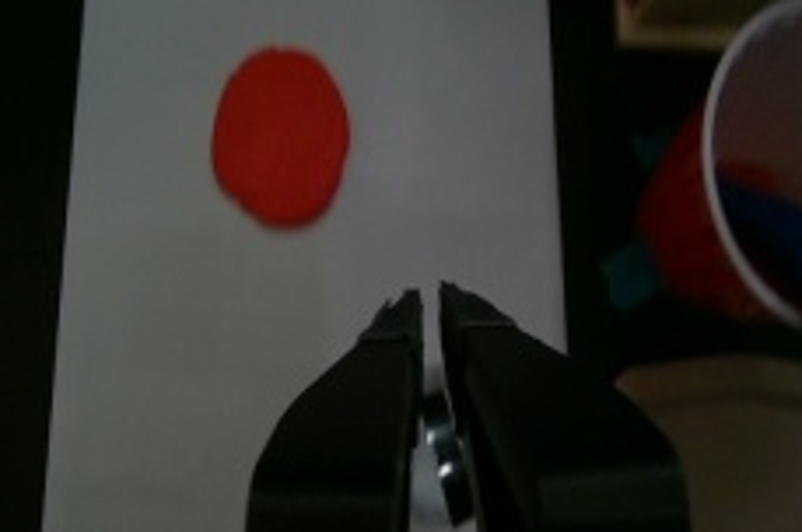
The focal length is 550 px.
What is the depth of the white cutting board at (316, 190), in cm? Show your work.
Real size ≈ 26.6 cm
Opposite edges: (71, 190), (555, 190)
Apparent size = 555 − 71 = 484 px
Depth = focal length × real size ÷ apparent size = 550 × 26.6 ÷ 484 = 30.2 cm
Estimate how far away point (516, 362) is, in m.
0.099
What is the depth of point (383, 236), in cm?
29.9
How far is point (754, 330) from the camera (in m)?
0.297
